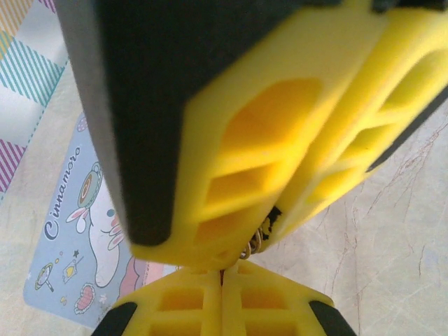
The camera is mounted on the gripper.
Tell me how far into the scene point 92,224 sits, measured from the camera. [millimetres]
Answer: about 201 mm
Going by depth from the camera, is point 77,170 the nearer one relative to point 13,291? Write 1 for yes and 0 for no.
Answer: 1
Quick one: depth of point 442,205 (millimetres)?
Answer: about 160 mm
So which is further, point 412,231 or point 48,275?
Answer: point 48,275
